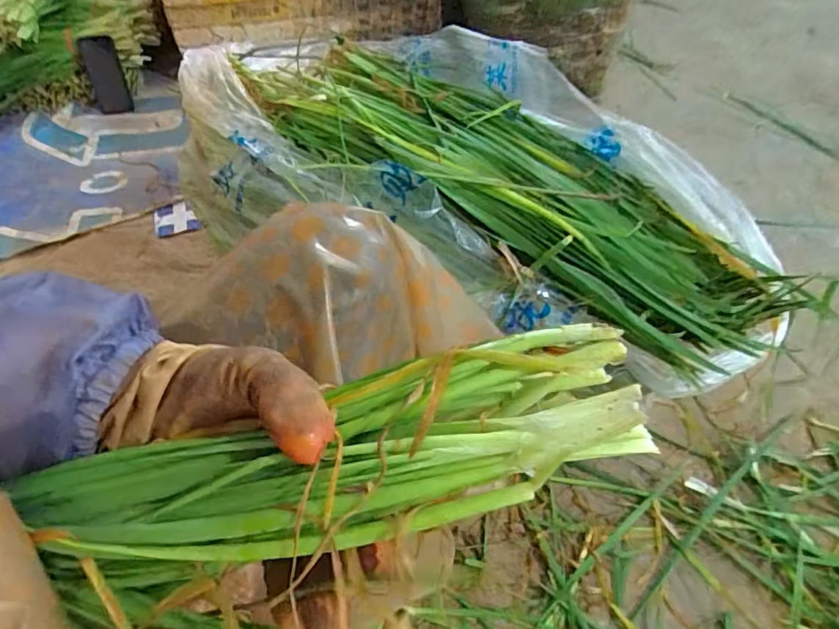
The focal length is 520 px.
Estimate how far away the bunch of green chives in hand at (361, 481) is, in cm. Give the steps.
Opposite edges: (60, 554), (637, 388)
True span ~ 23.0 cm
Span in the image = sqrt((637 - 60)**2 + (554 - 388)**2) = 600 px
Depth = focal length * true span / span in the image = 520 * 23.0 / 600 = 19.9 cm
